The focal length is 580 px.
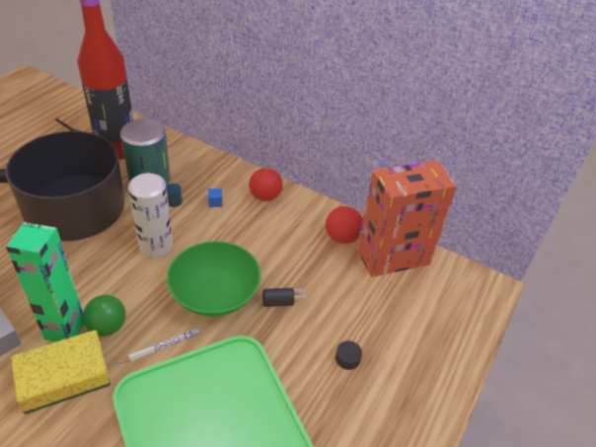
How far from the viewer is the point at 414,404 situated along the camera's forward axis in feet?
2.50

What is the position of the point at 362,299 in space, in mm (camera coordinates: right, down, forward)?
(98, 115, 881)

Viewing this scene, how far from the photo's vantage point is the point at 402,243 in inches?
34.45

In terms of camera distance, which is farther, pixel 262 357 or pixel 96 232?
pixel 96 232

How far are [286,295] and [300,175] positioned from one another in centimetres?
66.4

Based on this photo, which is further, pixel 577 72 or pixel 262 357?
pixel 577 72

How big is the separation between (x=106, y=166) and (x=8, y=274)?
0.25 meters

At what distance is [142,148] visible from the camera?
0.95 m

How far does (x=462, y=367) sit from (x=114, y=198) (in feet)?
1.94

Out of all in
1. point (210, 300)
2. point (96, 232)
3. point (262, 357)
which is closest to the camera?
point (262, 357)

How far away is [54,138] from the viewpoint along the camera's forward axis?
0.97 metres

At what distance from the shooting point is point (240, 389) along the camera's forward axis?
758mm

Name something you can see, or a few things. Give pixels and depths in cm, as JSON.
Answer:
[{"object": "cap", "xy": [348, 355], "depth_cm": 78.8}, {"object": "charger", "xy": [280, 296], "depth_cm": 84.2}, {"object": "sponge", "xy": [59, 372], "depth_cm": 72.2}, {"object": "pot", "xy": [47, 177], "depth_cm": 100.7}]

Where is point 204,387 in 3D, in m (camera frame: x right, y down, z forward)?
(-0.121, 0.213, 0.756)

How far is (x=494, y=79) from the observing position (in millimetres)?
1058

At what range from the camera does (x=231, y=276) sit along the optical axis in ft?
2.91

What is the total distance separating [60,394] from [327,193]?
87.3 cm

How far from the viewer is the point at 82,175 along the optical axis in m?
1.03
